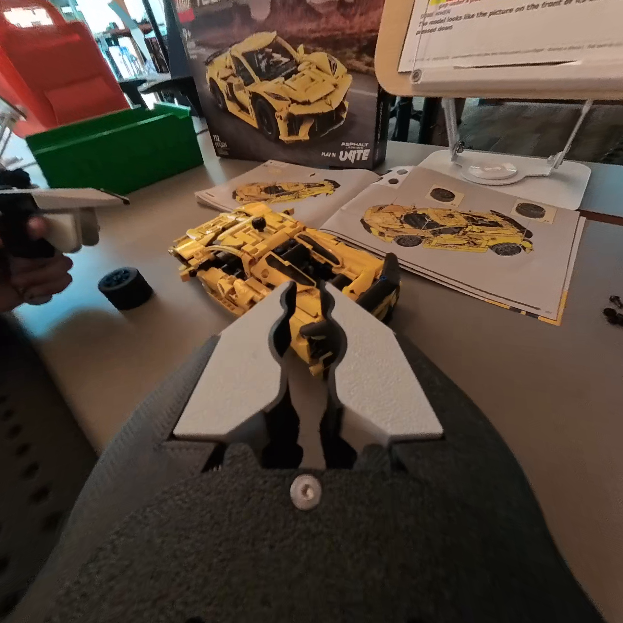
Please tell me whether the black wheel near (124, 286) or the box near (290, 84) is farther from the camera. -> the box
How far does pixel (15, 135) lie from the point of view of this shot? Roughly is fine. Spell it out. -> one thousand forty-three millimetres
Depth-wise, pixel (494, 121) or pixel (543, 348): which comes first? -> pixel (543, 348)
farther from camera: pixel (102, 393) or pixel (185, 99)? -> pixel (185, 99)
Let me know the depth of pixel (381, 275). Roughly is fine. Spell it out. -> two hundred seven millimetres
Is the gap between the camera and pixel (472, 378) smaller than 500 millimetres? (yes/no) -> yes
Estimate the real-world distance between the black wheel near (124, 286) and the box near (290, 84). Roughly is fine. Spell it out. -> four hundred twenty-two millimetres
